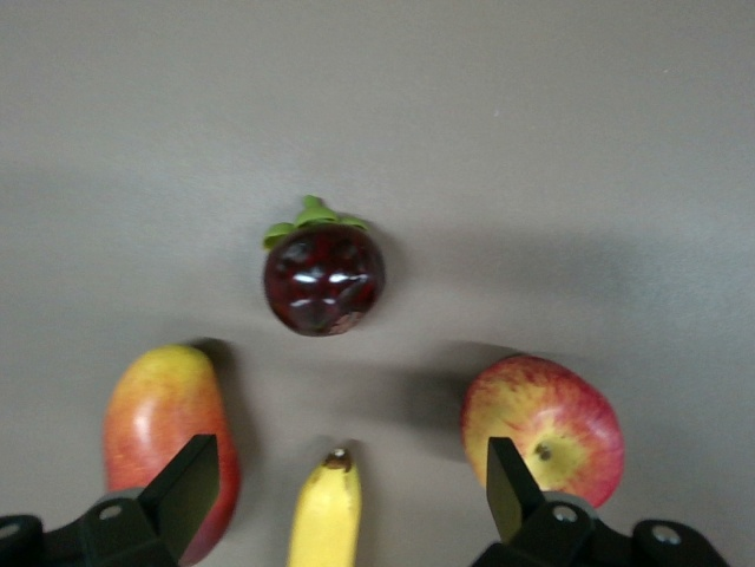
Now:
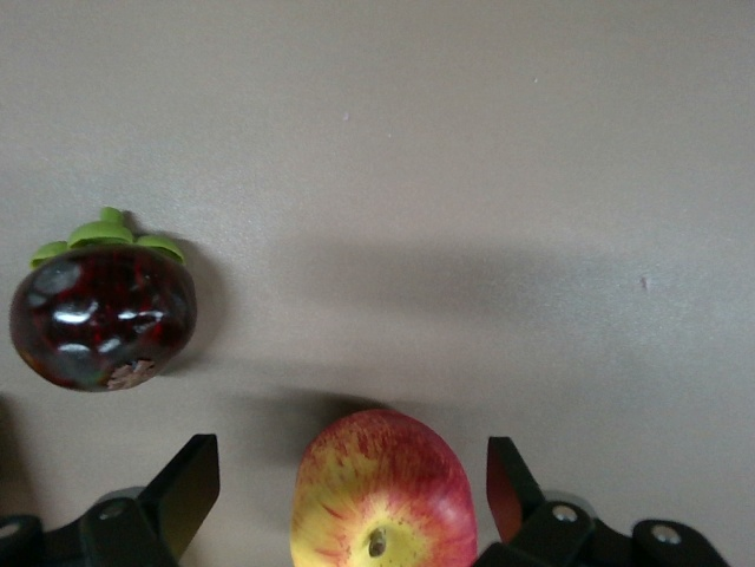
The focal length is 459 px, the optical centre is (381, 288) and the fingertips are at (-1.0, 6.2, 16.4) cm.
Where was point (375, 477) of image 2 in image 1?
[544, 400]
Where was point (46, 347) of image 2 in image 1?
[289, 301]
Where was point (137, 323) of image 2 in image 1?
[350, 283]
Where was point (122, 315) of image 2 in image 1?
[339, 278]
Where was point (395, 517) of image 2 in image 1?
[559, 432]
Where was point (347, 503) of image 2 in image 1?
[523, 419]
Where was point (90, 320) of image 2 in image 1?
[320, 281]
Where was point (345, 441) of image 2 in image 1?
[512, 375]
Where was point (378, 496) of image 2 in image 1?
[547, 414]
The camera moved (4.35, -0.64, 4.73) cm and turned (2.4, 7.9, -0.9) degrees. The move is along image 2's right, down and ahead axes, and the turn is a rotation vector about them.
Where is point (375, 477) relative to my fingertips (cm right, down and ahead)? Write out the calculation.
In image 1: (544, 400)
Lens distortion: small
With the camera's turn undone = (544, 400) rotated by (-2.4, -7.9, 0.9) degrees = (475, 418)
Shift in x = 475 - 375 = 100 px
Pixels from centre = 475 - 381 = 94 px
Depth = (focal length × move right - pixels from centre × move ahead) / shift = (459 × 4.35 - 94 × 4.73) / 100 = (1996.65 - 444.62) / 100 = 1552.03 / 100 = 15.5 cm
Right of the camera = (x - centre x) × depth / focal length = (375 - 381) × 15.5 / 459 = -0.2 cm
Down from the camera = (y - centre y) × depth / focal length = (477 - 288) × 15.5 / 459 = 6.4 cm
Offset = (right, down, depth) - fingertips = (-0.2, 6.4, 15.5) - (-1.0, 6.2, 16.4) = (0.8, 0.2, -0.9) cm
If I closed now, would that point be between the fingertips? yes
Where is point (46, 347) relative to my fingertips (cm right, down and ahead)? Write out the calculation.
In image 1: (289, 301)
Lens distortion: small
With the camera's turn undone = (289, 301) rotated by (-2.4, -7.9, 0.9) degrees = (220, 319)
Shift in x = 220 - 46 = 174 px
Pixels from centre = 220 - 381 = -161 px
Depth = (focal length × move right - pixels from centre × move ahead) / shift = (459 × 4.35 - (-161) × 4.73) / 174 = (1996.65 - (-761.53)) / 174 = 2758.18 / 174 = 15.9 cm
Right of the camera = (x - centre x) × depth / focal length = (46 - 381) × 15.9 / 459 = -11.6 cm
Down from the camera = (y - centre y) × depth / focal length = (347 - 288) × 15.9 / 459 = 2.0 cm
Offset = (right, down, depth) - fingertips = (-11.6, 2.0, 15.9) - (-1.0, 6.2, 16.4) = (-10.6, -4.2, -0.5) cm
If I closed now, would that point be between the fingertips? no
